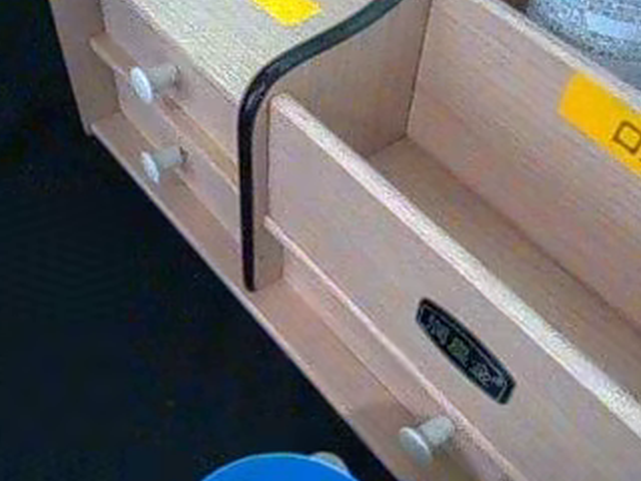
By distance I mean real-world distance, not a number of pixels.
pixel [289, 11] to pixel [409, 447] dist: 134 mm.
pixel [573, 297] to pixel [227, 397] dist: 109 mm.
pixel [493, 161] to pixel [393, 449] dist: 91 mm.
depth to pixel [409, 447]: 223 mm.
depth of pixel [409, 337]: 206 mm.
pixel [393, 449] depth (from camera): 238 mm.
pixel [227, 397] depth from viewpoint: 251 mm.
